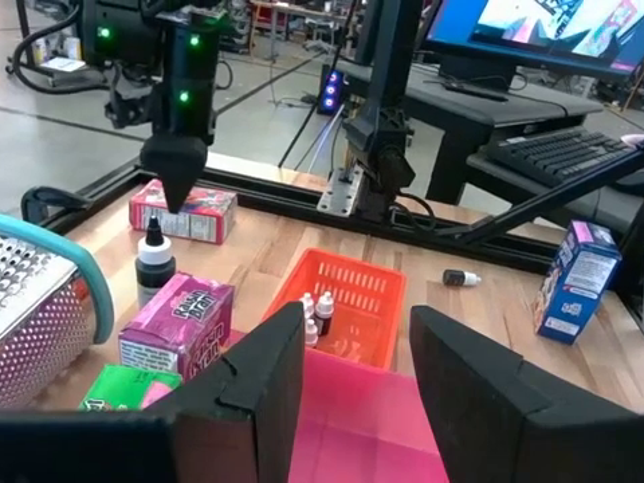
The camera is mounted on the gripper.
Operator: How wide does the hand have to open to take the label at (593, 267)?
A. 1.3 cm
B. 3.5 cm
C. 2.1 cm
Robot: B
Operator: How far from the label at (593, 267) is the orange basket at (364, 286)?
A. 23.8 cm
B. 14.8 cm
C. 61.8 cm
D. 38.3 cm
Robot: A
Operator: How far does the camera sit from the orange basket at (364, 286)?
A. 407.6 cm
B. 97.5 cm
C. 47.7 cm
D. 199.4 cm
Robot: C
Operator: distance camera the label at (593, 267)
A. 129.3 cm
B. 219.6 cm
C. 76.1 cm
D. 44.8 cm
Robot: D
